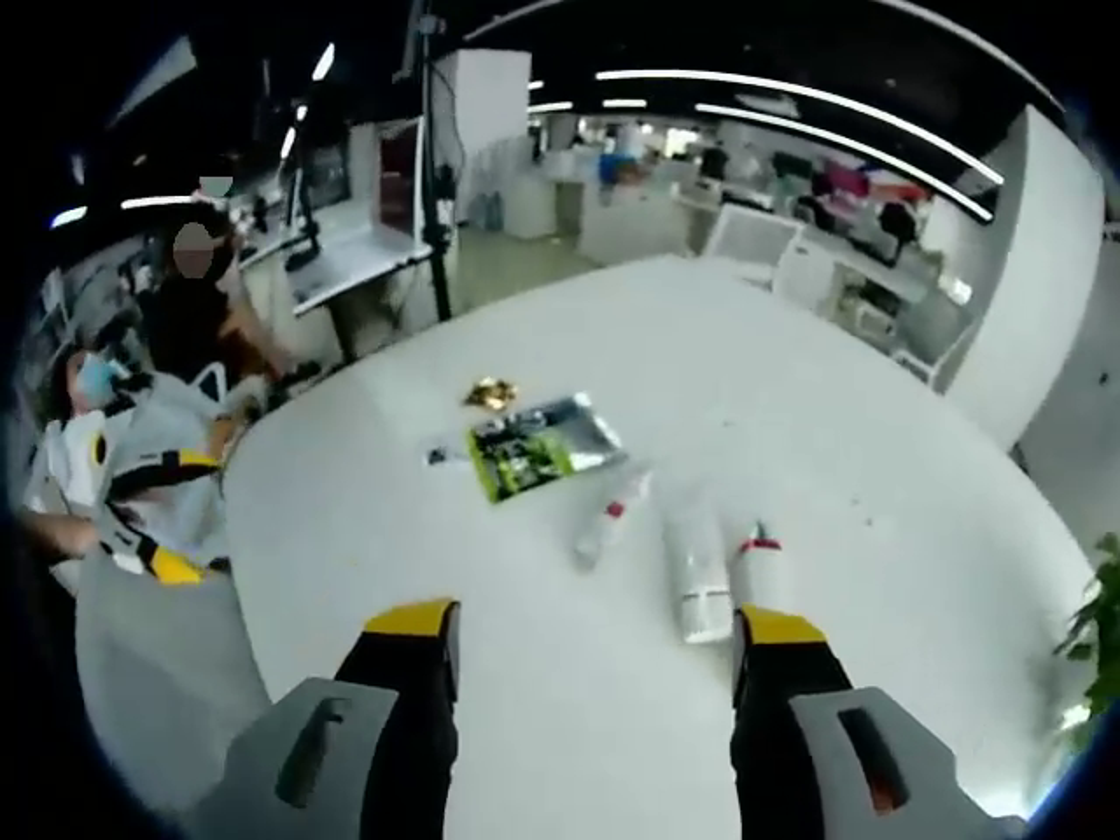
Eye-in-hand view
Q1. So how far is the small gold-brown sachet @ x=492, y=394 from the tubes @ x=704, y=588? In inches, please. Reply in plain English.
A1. Straight-line distance, the small gold-brown sachet to the tubes: 13.5 in.

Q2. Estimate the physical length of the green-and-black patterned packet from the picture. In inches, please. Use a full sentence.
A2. The real-world length of the green-and-black patterned packet comes to approximately 6.3 in.

